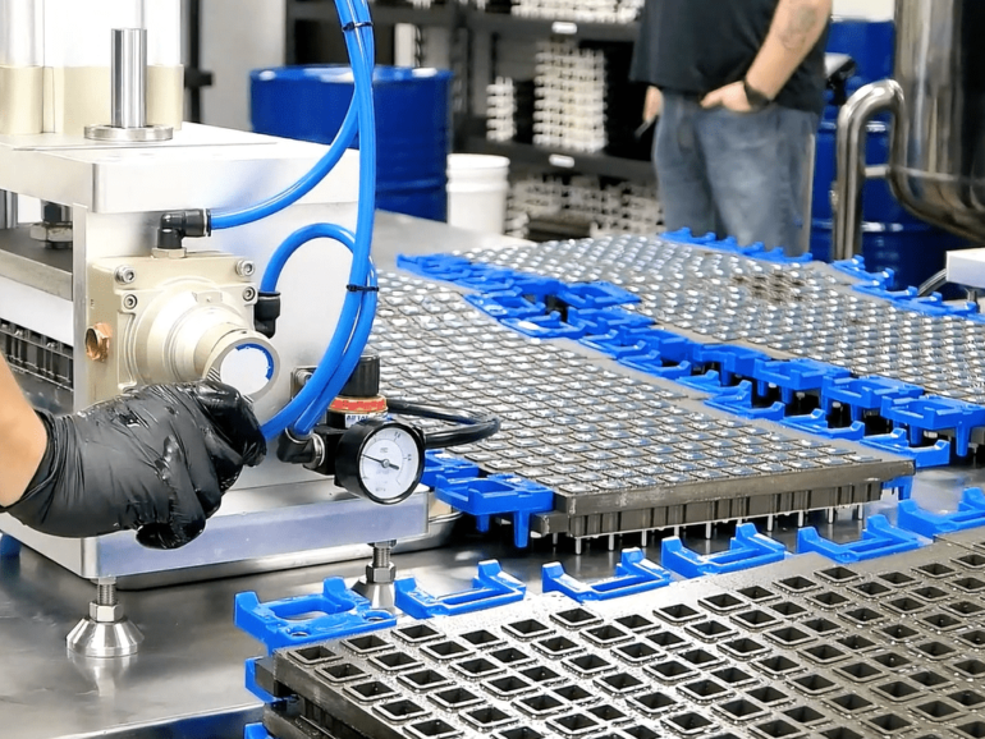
Can you tell whether the metal pipe located at x=857, y=161 is broader than 0.2 ft?
[A] No
[B] Yes
Answer:
A
How far does the blue plastic clamp located at x=303, y=628 extend at its longest?
[A] 0.6 ft
[B] 0.3 ft
Answer:
B
